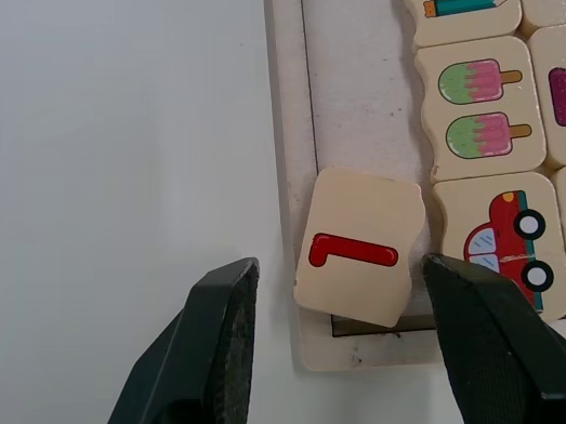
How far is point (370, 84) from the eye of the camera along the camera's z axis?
4.56 inches

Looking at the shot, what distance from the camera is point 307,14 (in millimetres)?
123

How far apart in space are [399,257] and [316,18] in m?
0.071

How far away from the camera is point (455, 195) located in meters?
0.105

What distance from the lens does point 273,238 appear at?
0.116 metres

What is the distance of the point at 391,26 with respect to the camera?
0.117 metres

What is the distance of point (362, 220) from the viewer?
108mm

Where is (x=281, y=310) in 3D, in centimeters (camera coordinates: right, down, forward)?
(0.0, 2.6, 11.3)

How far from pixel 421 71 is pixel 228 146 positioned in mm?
56

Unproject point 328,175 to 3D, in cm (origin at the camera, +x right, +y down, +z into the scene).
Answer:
(1.2, -0.9, 11.1)

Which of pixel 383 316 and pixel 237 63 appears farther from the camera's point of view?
pixel 237 63

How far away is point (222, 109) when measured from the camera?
0.408 feet

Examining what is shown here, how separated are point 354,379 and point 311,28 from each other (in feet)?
0.317

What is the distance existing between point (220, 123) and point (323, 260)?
0.050m

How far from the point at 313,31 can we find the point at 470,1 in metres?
0.043

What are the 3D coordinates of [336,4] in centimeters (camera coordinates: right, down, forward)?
(1.5, -5.9, 12.1)

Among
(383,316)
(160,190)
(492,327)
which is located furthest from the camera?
(160,190)

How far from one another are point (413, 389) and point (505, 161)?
62 millimetres

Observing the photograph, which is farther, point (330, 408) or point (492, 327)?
point (330, 408)

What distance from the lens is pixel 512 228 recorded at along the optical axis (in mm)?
101

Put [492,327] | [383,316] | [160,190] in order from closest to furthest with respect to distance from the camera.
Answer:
[492,327] → [383,316] → [160,190]

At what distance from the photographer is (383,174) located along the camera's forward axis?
0.365 ft
